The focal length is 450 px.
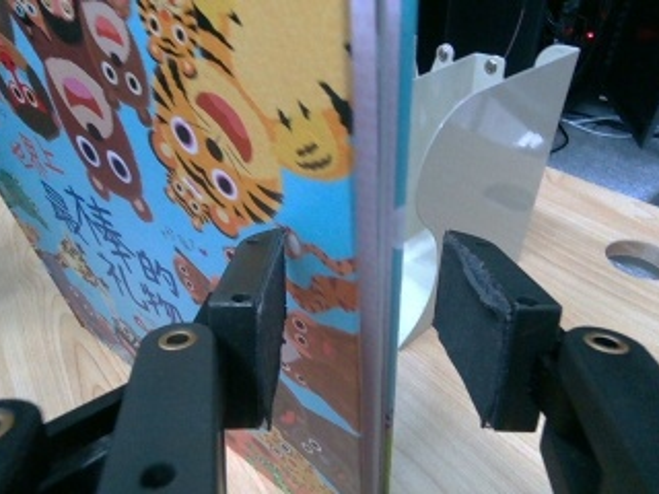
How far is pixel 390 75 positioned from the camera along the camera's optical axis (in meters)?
0.08

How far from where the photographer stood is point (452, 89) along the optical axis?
319 mm

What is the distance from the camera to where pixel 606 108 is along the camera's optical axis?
189.4 cm

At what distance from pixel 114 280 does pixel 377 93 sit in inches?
7.75

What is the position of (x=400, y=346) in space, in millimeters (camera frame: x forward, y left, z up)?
(312, -49, -69)

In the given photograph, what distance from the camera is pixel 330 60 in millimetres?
67

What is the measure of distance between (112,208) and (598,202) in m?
0.43

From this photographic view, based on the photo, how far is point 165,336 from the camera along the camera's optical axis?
6.8 cm

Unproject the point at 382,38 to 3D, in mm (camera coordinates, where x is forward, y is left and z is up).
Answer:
(78, -9, 37)

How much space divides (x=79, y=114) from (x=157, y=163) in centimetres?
4.9

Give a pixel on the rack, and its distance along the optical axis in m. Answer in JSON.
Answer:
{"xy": [489, 134], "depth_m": 0.242}

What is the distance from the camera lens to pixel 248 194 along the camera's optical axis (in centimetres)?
9.8

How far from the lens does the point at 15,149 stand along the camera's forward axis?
0.21 meters

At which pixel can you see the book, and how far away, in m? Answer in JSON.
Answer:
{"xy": [194, 155], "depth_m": 0.107}

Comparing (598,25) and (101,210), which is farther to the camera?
(598,25)

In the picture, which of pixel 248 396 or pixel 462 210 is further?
pixel 462 210

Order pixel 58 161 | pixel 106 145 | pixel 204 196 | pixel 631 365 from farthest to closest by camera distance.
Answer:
1. pixel 58 161
2. pixel 106 145
3. pixel 204 196
4. pixel 631 365

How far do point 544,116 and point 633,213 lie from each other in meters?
0.21

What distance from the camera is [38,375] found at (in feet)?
1.02
